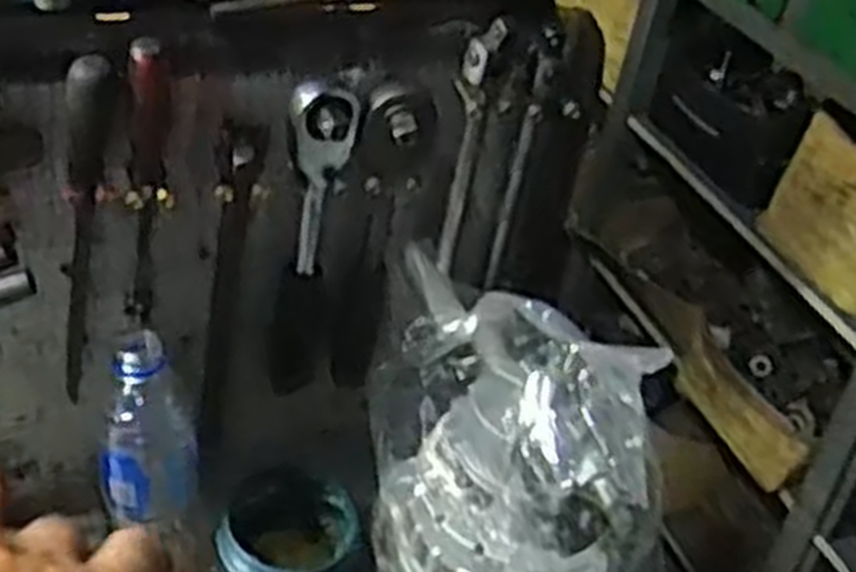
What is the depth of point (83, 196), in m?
0.651
